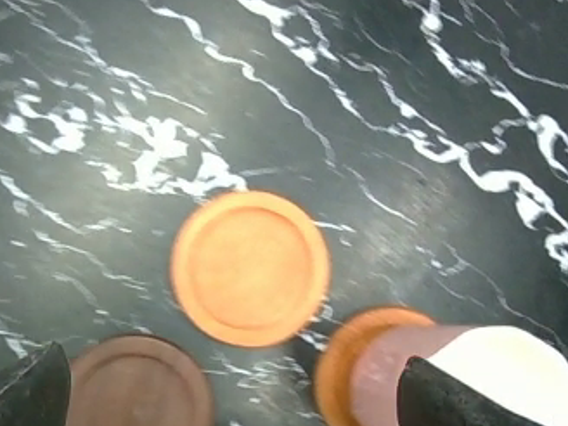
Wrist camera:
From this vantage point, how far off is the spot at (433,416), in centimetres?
11.9 centimetres

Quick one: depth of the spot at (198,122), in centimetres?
39.3 centimetres

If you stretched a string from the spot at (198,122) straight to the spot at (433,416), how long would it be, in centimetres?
29.8 centimetres

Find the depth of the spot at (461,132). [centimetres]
42.6 centimetres

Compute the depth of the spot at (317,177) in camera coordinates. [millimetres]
405 millimetres

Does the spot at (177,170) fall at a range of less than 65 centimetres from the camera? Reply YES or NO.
YES

